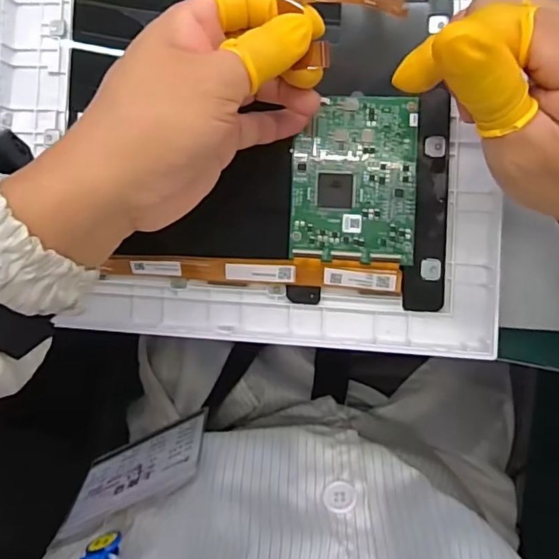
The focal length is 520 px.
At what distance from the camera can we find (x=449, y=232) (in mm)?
302

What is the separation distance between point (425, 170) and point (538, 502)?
0.799 meters

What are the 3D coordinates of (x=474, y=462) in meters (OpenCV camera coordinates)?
(0.168, 0.153, 0.482)

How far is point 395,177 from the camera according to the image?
293mm

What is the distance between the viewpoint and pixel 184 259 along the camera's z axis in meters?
0.315

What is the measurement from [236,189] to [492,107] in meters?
0.258

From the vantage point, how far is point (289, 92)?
25.3 centimetres

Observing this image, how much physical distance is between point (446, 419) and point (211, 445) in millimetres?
235

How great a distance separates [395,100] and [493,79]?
0.377ft

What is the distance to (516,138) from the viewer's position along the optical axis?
0.193m

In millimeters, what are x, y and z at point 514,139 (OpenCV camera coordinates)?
(89, -53, 194)

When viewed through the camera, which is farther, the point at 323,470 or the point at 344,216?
the point at 323,470

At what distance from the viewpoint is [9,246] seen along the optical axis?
0.197 meters

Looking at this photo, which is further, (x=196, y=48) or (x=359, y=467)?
(x=359, y=467)

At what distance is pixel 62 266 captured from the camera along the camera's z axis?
213mm

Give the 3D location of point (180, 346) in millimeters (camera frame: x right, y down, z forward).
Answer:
(-99, 64, 540)

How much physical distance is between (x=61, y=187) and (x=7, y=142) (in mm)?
81

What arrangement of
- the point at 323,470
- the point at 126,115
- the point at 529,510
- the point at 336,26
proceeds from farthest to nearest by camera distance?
1. the point at 529,510
2. the point at 323,470
3. the point at 336,26
4. the point at 126,115

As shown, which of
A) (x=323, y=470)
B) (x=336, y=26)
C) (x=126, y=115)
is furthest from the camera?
(x=323, y=470)

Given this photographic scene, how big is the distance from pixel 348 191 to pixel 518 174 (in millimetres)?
110

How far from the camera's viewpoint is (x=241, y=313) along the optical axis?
0.324 meters

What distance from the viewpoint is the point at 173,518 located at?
0.323m

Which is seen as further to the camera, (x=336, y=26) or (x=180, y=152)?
(x=336, y=26)
